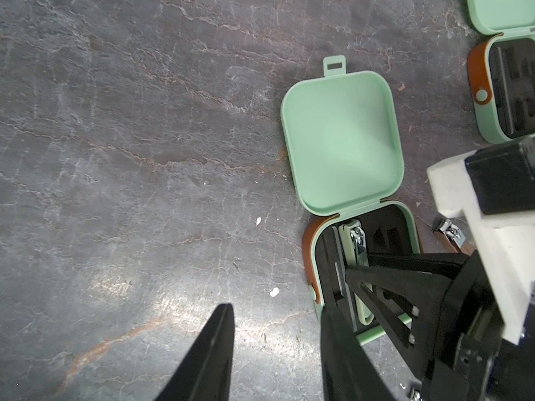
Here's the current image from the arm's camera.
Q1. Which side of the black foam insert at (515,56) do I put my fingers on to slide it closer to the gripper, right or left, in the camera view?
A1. Right

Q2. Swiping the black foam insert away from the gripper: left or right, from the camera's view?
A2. Right

